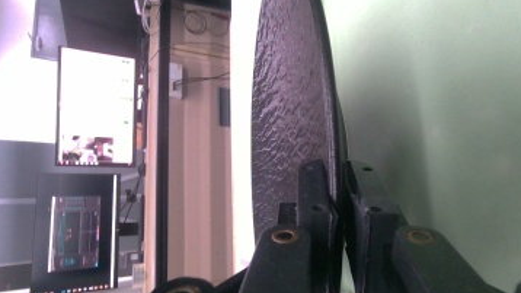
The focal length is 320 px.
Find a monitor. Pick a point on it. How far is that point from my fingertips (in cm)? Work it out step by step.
Where the fingertips would meet: at (330, 190), depth ~ 11.4 cm
Monitor: at (98, 91), depth ~ 170.5 cm
Forward = object depth - fingertip depth = 170.5 - 11.4 = 159.1 cm
Right of the fingertips ~ -112.4 cm
Down from the fingertips ~ -43.2 cm
Straight-line distance = sqrt(forward**2 + right**2 + down**2) = sqrt(159.1**2 + (-112.4)**2 + (-43.2)**2) = 199.5 cm
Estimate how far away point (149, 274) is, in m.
1.298
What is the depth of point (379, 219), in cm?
7.7
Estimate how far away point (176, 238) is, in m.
1.482
